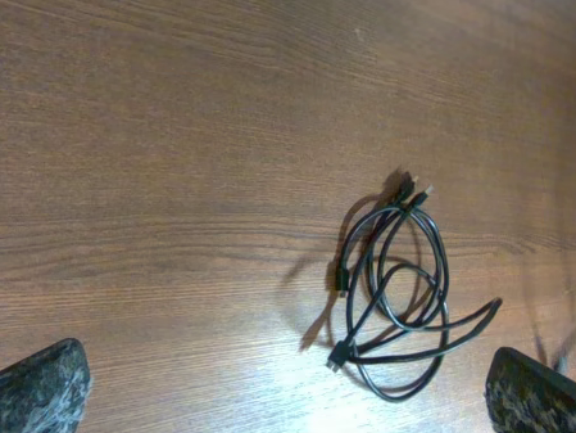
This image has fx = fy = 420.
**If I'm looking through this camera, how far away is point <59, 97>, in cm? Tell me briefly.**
In this image, the depth of point <59, 97> is roughly 27.3 centimetres.

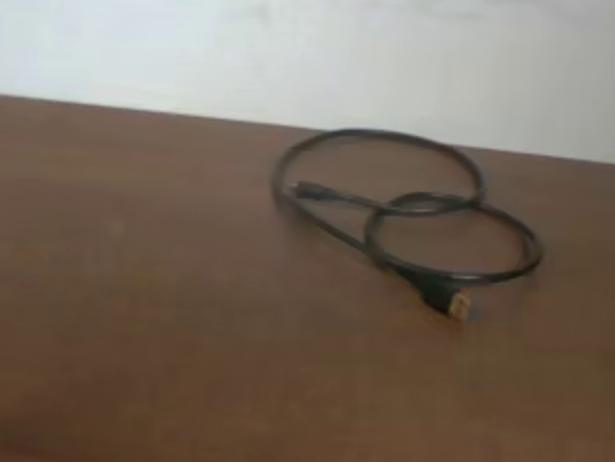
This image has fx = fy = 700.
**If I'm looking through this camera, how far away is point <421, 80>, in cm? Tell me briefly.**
In this image, the depth of point <421, 80> is roughly 59.7 centimetres.

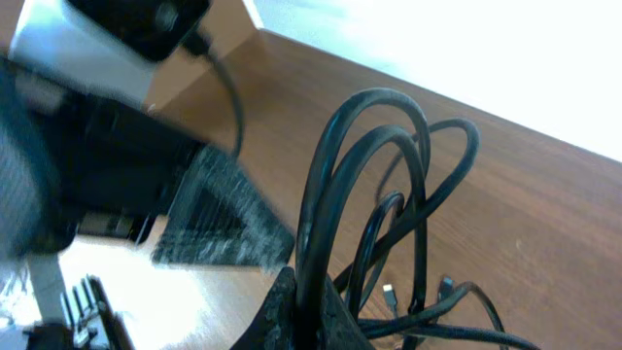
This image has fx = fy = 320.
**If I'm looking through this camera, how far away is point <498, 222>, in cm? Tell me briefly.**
In this image, the depth of point <498, 222> is roughly 46.5 centimetres.

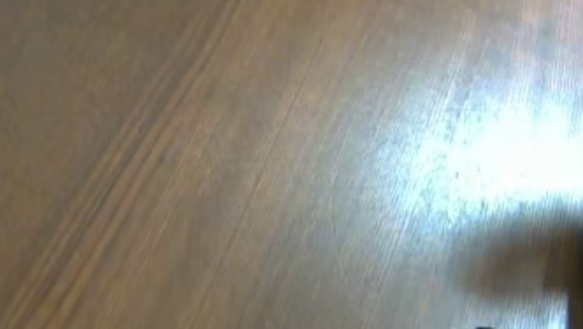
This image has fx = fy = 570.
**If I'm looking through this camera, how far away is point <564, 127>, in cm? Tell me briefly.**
In this image, the depth of point <564, 127> is roughly 49.0 centimetres.

